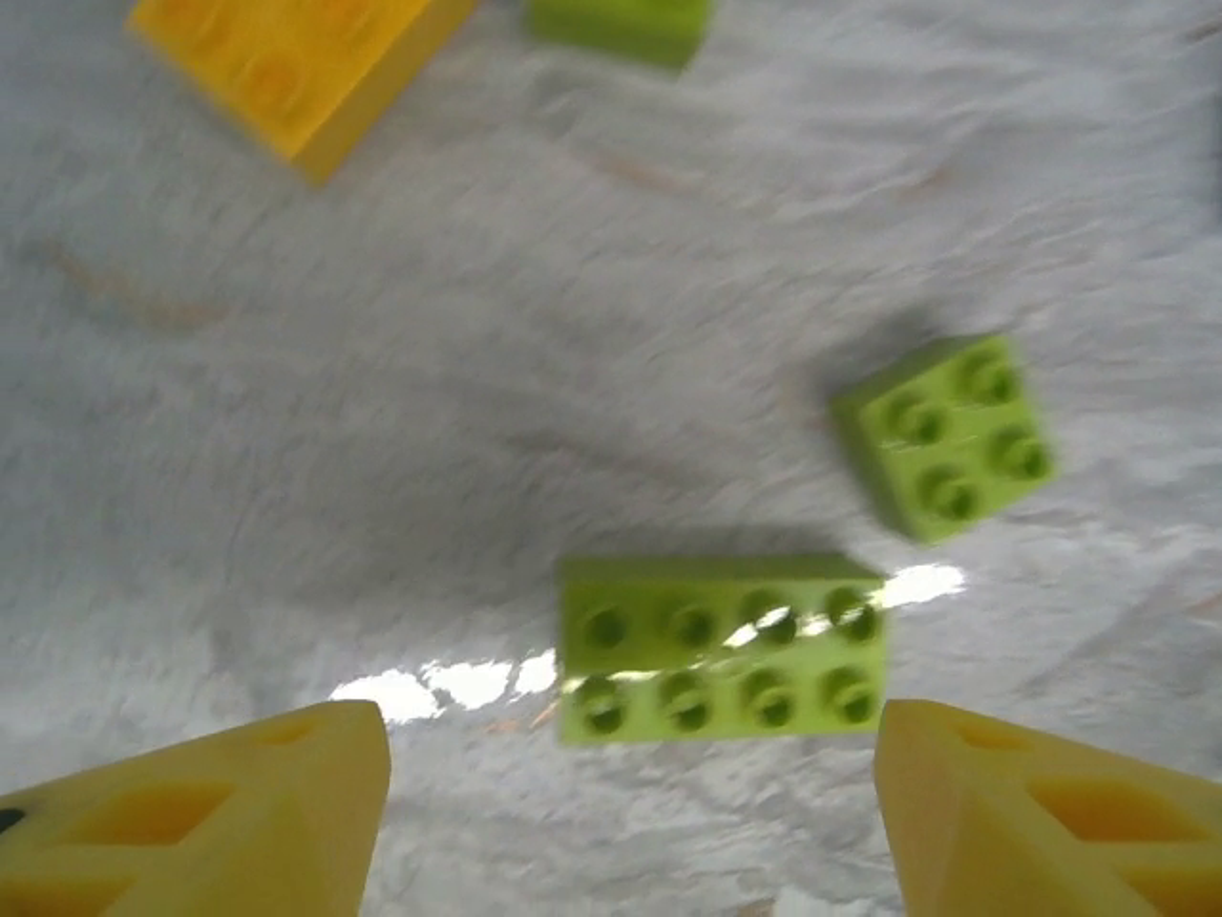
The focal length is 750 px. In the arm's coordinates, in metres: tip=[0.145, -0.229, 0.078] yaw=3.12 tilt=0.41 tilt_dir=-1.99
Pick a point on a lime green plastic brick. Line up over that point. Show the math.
Lime green plastic brick: pixel (680, 648)
Spot straight below the gripper: (589, 636)
Offset right in the picture ≈ 0.017 m
Offset up in the picture ≈ -0.003 m
Picture right, in the arm's axes = (cos(yaw), sin(yaw)) = (cos(3.12), sin(3.12)) = (-1.000, 0.022)
Picture up, in the arm's axes = (-sin(yaw), cos(yaw)) = (-0.022, -1.000)
Move = offset right × picture right + offset up × picture up = 0.017 × (-1.000, 0.022) + (-0.003) × (-0.022, -1.000) = (-0.017, 0.003) m
New position = tip + move = (0.145, -0.229) + (-0.017, 0.003) = (0.128, -0.226) m
Length of the move = √((-0.017)² + 0.003²) = 0.017 m
Lined up before the move (within 0.02 m)? 0.017 < 0.02, so yes
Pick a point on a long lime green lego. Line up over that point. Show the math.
Long lime green lego: pixel (659, 33)
Spot straight below the gripper: (589, 636)
Offset right in the picture ≈ 0.013 m
Offset up in the picture ≈ 0.107 m
Picture right, in the arm's axes = (cos(yaw), sin(yaw)) = (cos(3.12), sin(3.12)) = (-1.000, 0.022)
Picture up, in the arm's axes = (-sin(yaw), cos(yaw)) = (-0.022, -1.000)
Move = offset right × picture right + offset up × picture up = 0.013 × (-1.000, 0.022) + 0.107 × (-0.022, -1.000) = (-0.015, -0.107) m
New position = tip + move = (0.145, -0.229) + (-0.015, -0.107) = (0.130, -0.336) m
Length of the move = √((-0.015)² + (-0.107)²) = 0.108 m
Lined up before the move (within 0.02 m)? 0.108 ≥ 0.02, so no
